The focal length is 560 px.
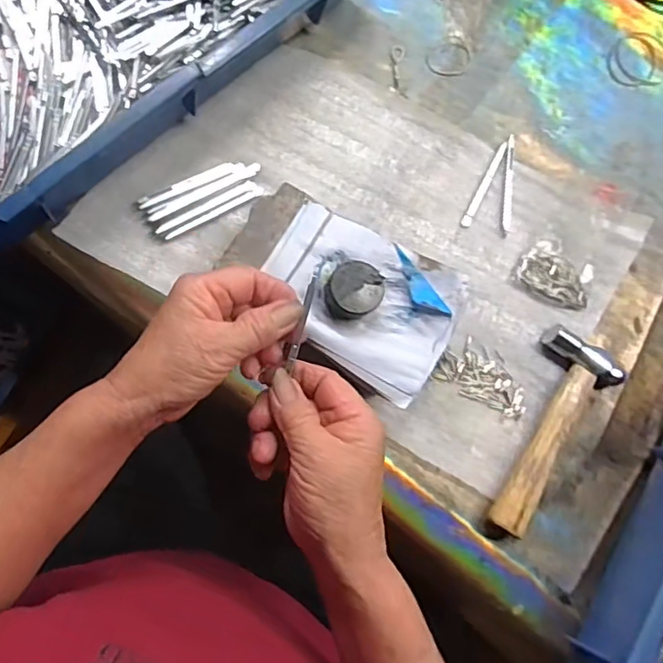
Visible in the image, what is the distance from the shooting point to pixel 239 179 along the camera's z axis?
448 millimetres

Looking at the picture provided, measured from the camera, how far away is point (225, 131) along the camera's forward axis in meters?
0.458

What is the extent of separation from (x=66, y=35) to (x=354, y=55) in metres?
0.256

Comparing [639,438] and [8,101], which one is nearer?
[8,101]

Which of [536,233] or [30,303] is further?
[30,303]

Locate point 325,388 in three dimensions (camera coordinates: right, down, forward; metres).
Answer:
(-0.006, 0.031, 0.330)

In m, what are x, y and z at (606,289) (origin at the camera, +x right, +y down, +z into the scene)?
(0.214, -0.038, 0.496)

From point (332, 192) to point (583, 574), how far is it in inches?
13.13

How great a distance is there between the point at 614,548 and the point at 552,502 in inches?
1.80

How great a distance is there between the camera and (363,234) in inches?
16.61

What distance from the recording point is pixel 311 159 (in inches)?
18.45

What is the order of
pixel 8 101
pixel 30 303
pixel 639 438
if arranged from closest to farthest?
1. pixel 8 101
2. pixel 639 438
3. pixel 30 303

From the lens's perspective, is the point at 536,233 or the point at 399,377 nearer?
the point at 399,377

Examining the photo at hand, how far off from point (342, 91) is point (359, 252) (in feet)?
0.533

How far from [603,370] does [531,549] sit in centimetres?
14.3

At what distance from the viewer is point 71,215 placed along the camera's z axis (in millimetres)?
411

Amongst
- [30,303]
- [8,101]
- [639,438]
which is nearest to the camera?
[8,101]

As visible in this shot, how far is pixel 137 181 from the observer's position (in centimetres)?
42.6

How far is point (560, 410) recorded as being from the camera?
1.520 feet

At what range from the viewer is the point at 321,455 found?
0.305 meters

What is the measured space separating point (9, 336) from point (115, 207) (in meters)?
0.326

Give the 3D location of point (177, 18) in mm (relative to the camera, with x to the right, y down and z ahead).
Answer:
(-129, -265, 430)

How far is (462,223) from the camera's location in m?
0.485
